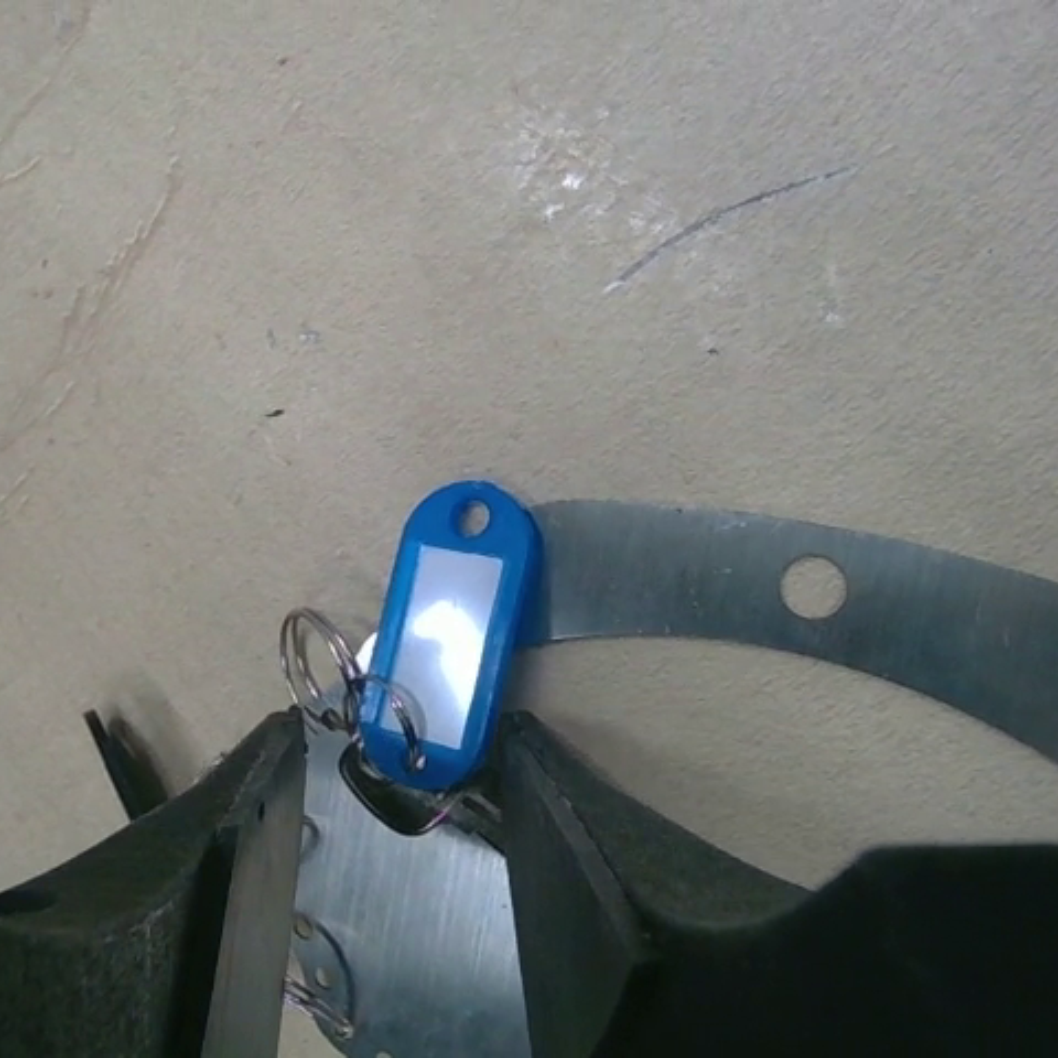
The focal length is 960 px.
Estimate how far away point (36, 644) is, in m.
0.207
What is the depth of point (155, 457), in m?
0.186
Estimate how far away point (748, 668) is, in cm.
14.1
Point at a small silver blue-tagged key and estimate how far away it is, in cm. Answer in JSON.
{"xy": [463, 571], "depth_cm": 14.9}
